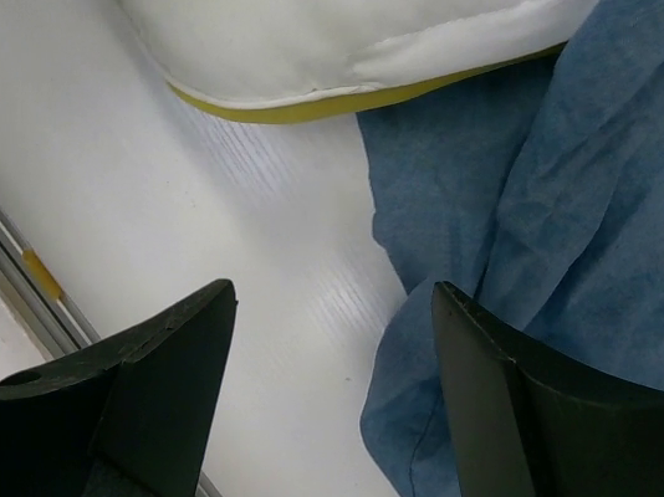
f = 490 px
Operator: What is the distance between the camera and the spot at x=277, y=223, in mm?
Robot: 269
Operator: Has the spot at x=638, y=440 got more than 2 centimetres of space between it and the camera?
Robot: yes
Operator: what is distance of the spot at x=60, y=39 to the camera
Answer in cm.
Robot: 27.0
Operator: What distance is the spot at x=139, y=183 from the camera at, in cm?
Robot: 28.5
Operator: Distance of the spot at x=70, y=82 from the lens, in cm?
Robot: 27.7
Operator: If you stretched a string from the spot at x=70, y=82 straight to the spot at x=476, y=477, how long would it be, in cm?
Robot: 28.9
